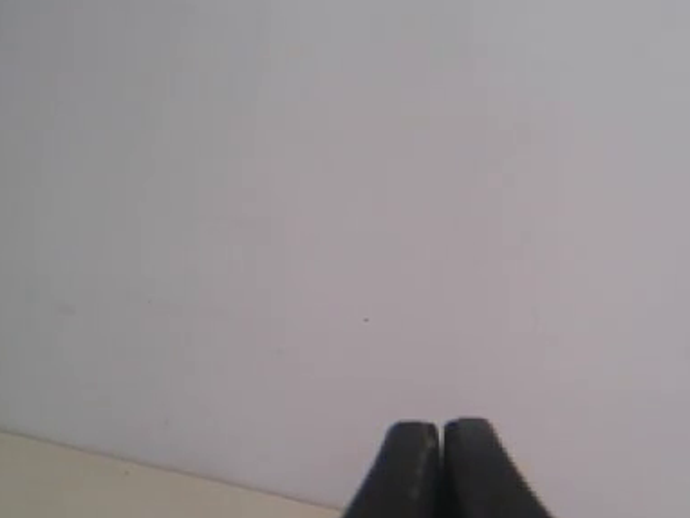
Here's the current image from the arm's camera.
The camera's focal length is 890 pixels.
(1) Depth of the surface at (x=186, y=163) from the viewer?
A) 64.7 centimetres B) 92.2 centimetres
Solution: A)
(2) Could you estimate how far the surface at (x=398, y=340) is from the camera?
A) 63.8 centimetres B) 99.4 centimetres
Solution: A)
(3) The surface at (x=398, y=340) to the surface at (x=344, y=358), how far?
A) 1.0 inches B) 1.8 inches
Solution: B)
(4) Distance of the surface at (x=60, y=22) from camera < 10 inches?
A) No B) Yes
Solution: A)
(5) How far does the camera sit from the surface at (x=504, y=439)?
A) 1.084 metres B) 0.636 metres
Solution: B)
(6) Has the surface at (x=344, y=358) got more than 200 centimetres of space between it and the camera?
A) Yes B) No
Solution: B)
